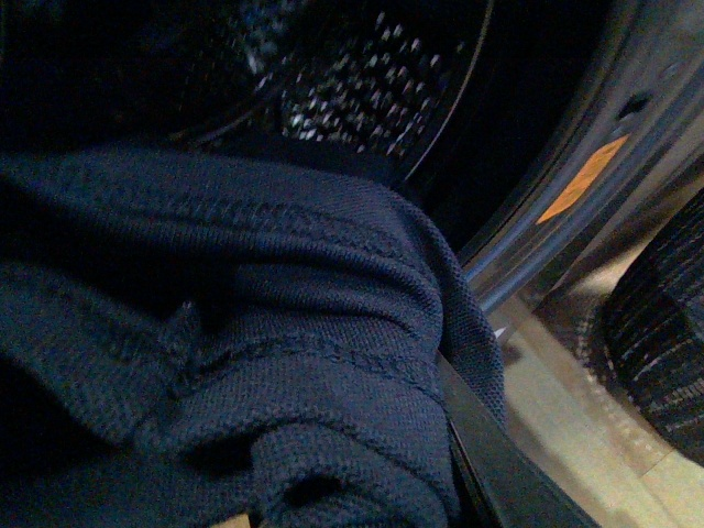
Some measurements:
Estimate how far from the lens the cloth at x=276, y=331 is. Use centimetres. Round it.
7
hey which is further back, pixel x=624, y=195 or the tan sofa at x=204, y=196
Not visible
